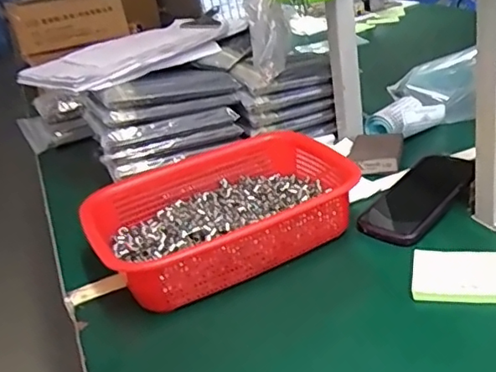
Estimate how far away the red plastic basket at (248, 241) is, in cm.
63.8
